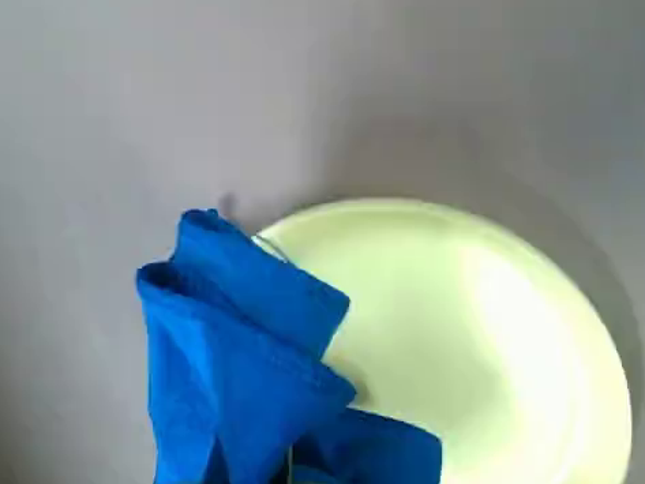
The bunched blue cloth at x=242, y=378 — depth in meters? 0.131 metres
Is point x=75, y=139 nearer than 0.3 metres to the camera or not? Answer yes or no. yes
From where the camera stands, is point x=570, y=390 or point x=42, y=209 closer? point x=570, y=390
Estimate the distance between the camera and point x=636, y=12. (in meters) 0.182 metres
point x=582, y=439 further than 0.4 metres from cam
Answer yes or no. no
Range to point x=48, y=258 in meters? 0.248 metres
